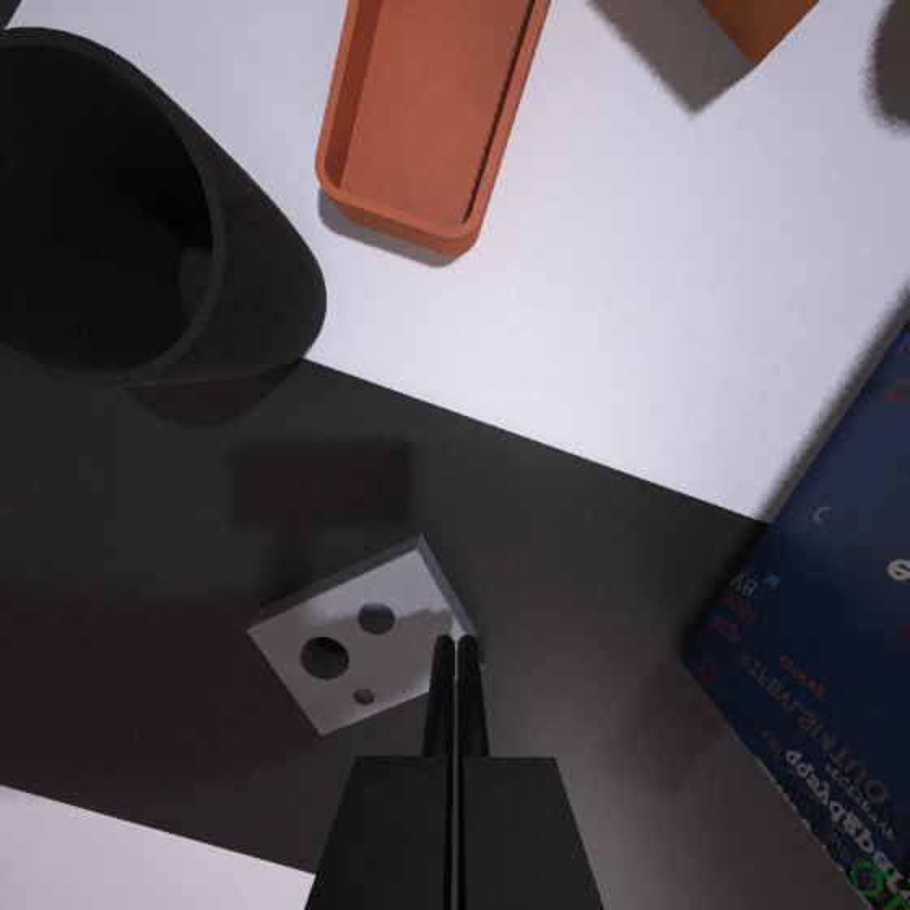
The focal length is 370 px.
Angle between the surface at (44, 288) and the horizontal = 88°
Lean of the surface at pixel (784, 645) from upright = 0°
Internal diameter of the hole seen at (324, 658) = 2.1 centimetres
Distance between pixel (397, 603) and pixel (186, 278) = 14.4 centimetres
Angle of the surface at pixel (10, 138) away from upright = 1°
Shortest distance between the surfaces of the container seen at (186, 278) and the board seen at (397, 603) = 8.2 centimetres
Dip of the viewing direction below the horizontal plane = 78°
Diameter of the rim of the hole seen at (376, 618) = 1.5 centimetres
